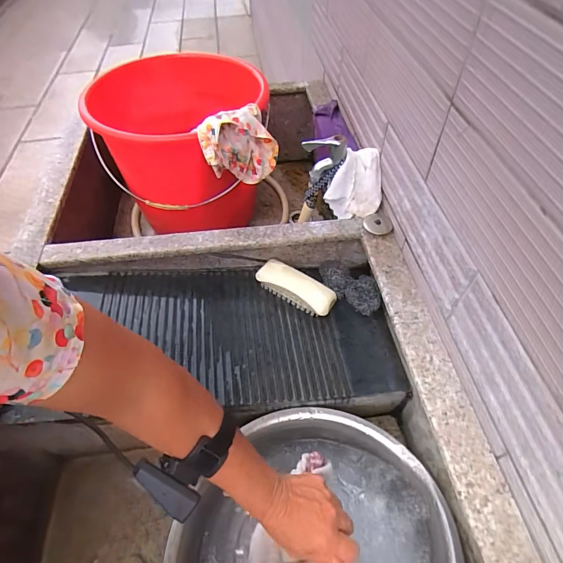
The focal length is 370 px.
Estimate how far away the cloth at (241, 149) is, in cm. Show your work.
Edge pixels: (220, 111), (258, 183)
Actual size across the view ≈ 13.9 cm
Size in the image = sqrt((258 - 220)^2 + (183 - 111)^2) = 81 px
Distance from the camera = focal length * actual size / size in the image = 370 * 13.9 / 81 = 63.5 cm
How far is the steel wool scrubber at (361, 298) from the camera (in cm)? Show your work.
Edge pixels: (363, 274), (363, 315)
Actual size across the view ≈ 7.0 cm
Size in the image = 315 - 274 = 41 px
Distance from the camera = focal length * actual size / size in the image = 370 * 7.0 / 41 = 63.2 cm
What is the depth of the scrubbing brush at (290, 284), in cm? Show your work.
Edge pixels: (260, 268), (331, 308)
Actual size across the view ≈ 13.4 cm
Size in the image = sqrt((331 - 260)^2 + (308 - 268)^2) = 81 px
Distance from the camera = focal length * actual size / size in the image = 370 * 13.4 / 81 = 61.2 cm
